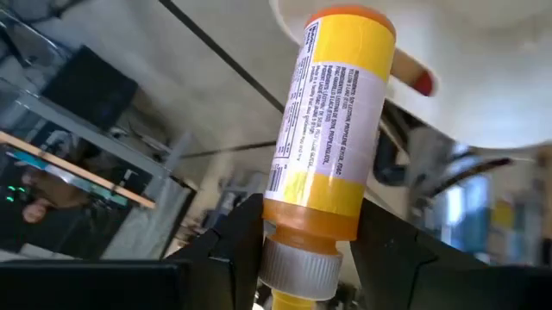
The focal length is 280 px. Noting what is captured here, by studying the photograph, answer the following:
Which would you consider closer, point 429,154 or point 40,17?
point 429,154

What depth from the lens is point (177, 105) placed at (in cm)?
237.0

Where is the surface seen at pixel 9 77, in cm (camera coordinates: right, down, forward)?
(-227.8, -68.5, 234.8)

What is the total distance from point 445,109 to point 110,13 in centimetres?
194.5

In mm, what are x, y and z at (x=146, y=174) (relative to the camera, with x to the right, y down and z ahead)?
(-1293, 163, 2716)

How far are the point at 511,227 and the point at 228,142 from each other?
266.9 centimetres

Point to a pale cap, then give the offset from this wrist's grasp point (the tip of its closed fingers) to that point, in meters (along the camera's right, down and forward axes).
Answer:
(297, 269), offset (-0.005, 0.013, -0.029)

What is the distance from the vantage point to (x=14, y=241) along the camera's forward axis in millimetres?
2716

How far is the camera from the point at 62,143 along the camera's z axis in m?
2.477

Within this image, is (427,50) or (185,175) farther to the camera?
(185,175)

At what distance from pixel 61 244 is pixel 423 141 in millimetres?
3794

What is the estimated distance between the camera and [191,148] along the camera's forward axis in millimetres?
3240

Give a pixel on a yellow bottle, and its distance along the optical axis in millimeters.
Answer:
(332, 120), 84 millimeters

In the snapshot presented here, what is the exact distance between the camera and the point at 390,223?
7.8cm

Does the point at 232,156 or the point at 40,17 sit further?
the point at 232,156

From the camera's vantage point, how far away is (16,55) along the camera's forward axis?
234.2 cm

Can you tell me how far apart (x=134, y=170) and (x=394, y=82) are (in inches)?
114.10

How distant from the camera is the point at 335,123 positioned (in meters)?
0.084

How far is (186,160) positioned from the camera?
3.615 meters
